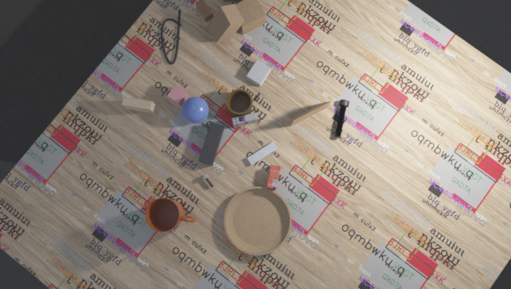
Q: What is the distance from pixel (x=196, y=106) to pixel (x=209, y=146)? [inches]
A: About 4.1 inches
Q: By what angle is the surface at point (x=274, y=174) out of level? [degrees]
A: About 0°
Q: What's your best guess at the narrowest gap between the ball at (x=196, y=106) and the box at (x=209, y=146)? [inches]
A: About 0.6 inches
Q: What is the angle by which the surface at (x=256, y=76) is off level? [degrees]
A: About 0°
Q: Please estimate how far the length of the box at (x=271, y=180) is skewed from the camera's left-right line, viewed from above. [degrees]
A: About 78°
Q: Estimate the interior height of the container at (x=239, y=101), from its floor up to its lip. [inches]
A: About 1.4 inches
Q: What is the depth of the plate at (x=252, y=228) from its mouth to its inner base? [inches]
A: About 0.7 inches
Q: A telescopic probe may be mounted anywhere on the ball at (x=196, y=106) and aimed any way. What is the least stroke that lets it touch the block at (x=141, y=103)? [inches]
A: About 2.8 inches
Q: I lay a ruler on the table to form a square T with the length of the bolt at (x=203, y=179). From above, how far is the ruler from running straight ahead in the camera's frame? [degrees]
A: About 50°
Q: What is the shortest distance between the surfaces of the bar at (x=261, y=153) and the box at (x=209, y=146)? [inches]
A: About 3.0 inches
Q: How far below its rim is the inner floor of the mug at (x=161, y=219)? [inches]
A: About 3.3 inches
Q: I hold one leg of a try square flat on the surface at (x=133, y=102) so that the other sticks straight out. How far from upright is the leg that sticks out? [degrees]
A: About 0°
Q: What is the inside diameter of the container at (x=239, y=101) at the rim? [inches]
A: About 2.2 inches
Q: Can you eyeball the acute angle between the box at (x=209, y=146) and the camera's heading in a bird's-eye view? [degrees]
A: About 17°
